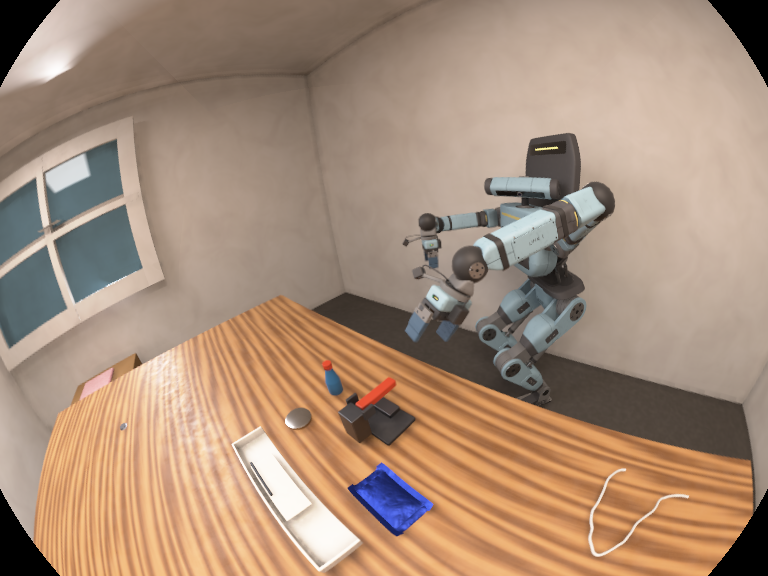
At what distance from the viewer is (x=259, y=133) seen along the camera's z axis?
2242mm

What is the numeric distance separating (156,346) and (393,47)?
11.688 feet

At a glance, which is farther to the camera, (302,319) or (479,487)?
(302,319)

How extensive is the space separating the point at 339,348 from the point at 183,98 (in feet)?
9.158

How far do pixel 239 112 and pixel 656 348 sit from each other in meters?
4.221

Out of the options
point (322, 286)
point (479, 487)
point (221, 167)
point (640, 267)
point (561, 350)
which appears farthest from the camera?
point (322, 286)

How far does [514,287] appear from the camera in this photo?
72.44 inches

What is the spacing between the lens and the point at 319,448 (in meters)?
0.638

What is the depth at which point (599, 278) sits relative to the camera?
1.326 m

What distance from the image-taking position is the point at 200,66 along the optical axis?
1.353 meters

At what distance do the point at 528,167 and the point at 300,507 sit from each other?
168.0cm

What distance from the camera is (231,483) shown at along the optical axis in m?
0.508

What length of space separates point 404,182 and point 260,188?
1.521 metres

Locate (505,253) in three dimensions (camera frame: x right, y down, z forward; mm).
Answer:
(235, -67, 466)

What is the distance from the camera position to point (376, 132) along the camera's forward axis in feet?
7.006

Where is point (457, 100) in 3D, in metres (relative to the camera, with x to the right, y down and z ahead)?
(0.537, -1.369, 1.514)

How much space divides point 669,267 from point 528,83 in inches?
57.82

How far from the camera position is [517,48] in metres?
1.026

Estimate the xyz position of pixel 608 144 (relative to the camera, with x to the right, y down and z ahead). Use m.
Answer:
(1.324, -0.847, 0.966)

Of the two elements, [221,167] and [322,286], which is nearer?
[221,167]

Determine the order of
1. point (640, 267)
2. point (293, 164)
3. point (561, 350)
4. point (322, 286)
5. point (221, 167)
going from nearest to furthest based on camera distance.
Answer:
point (640, 267), point (561, 350), point (221, 167), point (293, 164), point (322, 286)

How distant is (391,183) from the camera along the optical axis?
2280 mm
